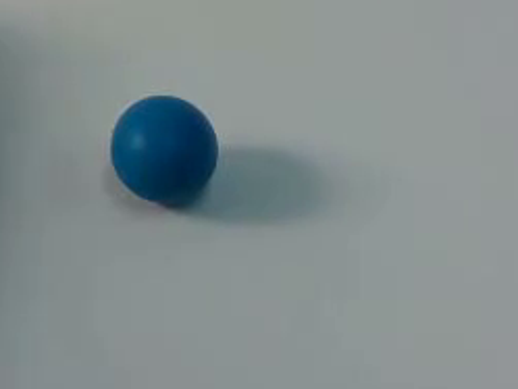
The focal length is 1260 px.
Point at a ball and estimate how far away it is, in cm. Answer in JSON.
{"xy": [167, 146], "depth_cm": 49.6}
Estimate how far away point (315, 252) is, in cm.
50.7
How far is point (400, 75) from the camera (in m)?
0.572
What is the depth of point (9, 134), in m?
0.555
